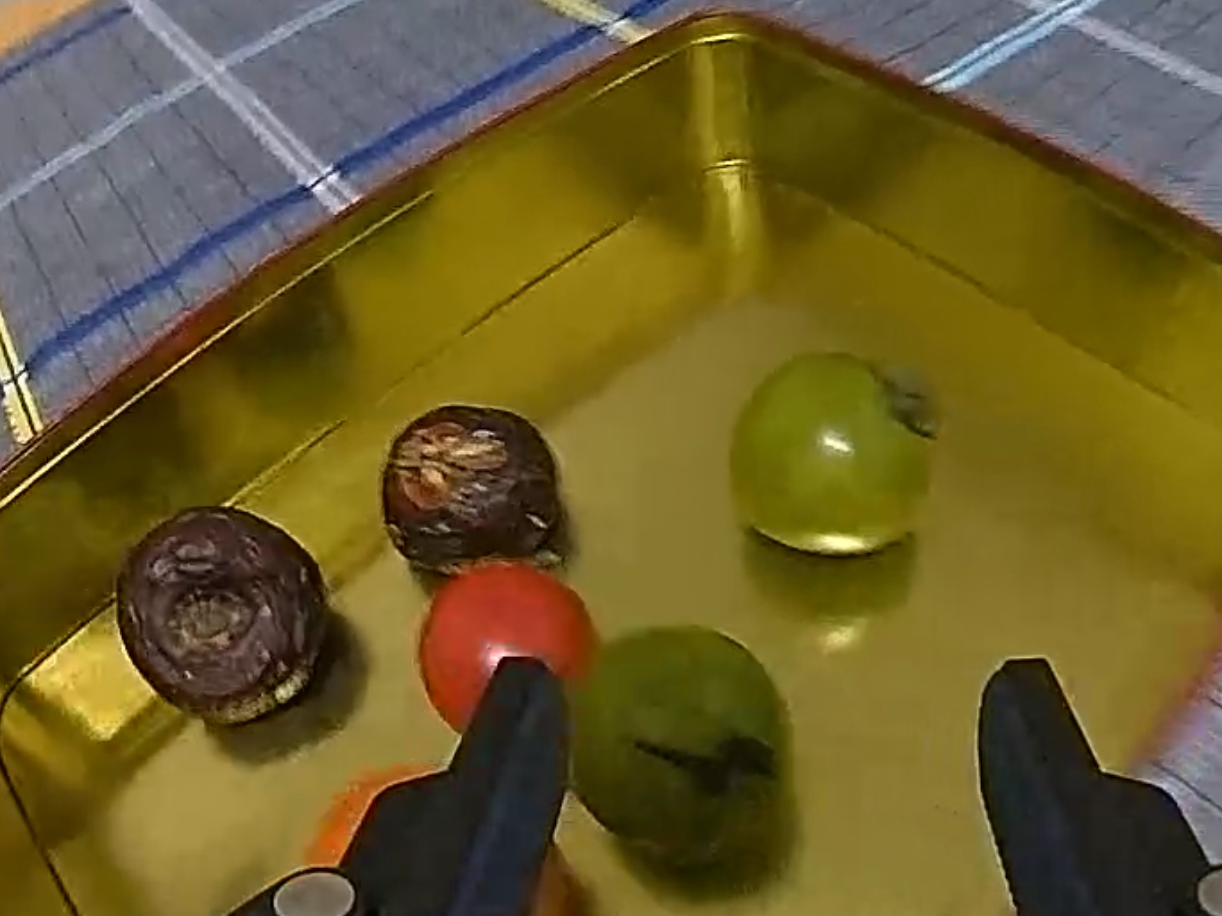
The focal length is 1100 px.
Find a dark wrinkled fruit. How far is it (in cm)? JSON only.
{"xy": [224, 598], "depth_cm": 17.7}
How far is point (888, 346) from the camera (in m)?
0.243
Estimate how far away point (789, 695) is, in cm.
19.1
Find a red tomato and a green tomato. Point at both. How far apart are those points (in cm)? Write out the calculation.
Red tomato: pixel (492, 614), depth: about 17.1 cm
Green tomato: pixel (831, 453), depth: about 18.8 cm
Gap in the image plane: about 6.1 cm
Depth gap = 18.8 - 17.1 = 1.7 cm
Distance = sqrt(gap in the image plane^2 + depth gap^2) = sqrt(6.1^2 + 1.7^2) = 6.3 cm
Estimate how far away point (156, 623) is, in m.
0.173
